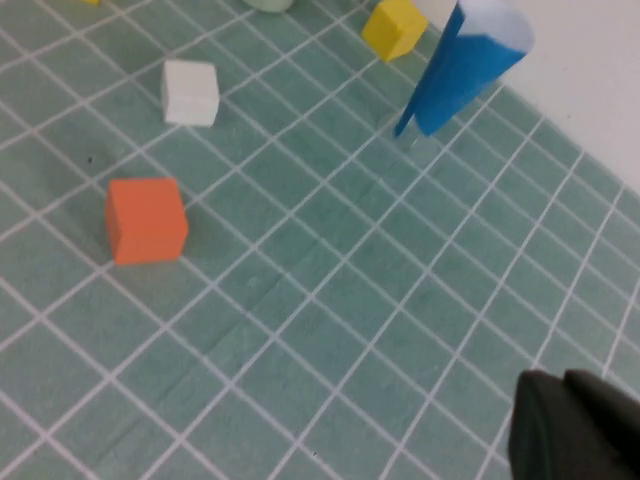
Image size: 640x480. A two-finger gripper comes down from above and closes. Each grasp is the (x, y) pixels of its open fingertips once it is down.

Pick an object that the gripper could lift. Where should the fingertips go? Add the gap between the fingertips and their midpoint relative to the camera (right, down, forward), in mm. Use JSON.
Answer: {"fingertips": [[143, 96], [225, 104]], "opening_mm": 56, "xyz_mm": [-86, -100, 412]}

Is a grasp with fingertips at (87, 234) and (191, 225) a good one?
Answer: Yes

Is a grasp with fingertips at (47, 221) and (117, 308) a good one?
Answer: No

